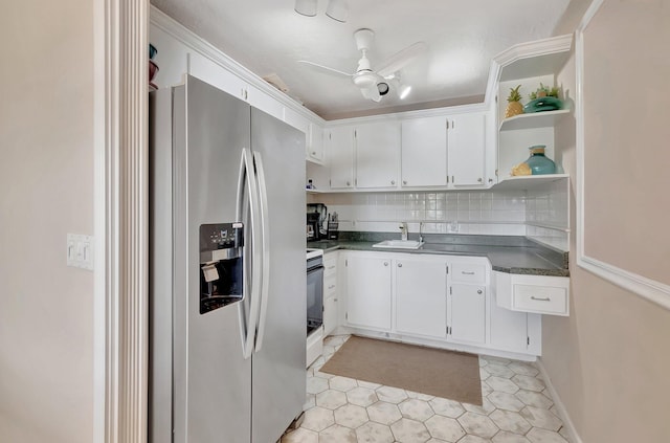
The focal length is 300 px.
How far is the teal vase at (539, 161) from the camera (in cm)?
196.7
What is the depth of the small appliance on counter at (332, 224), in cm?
369.1
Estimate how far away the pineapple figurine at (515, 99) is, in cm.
206.1
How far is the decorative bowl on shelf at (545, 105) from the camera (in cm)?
184.3
